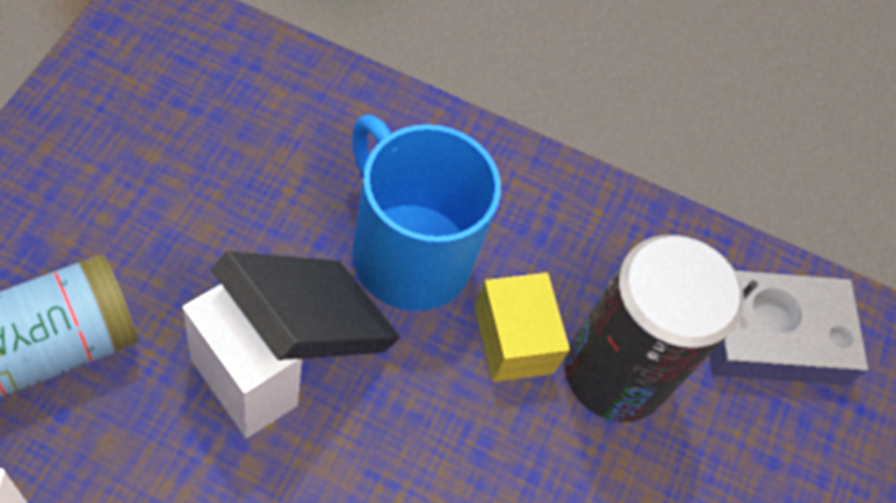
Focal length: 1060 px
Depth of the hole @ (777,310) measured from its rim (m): 0.012
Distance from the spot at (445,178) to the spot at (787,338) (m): 0.232
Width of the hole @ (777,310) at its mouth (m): 0.031
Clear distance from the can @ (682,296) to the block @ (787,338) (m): 0.029
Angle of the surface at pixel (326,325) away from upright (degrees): 41
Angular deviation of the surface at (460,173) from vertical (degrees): 0
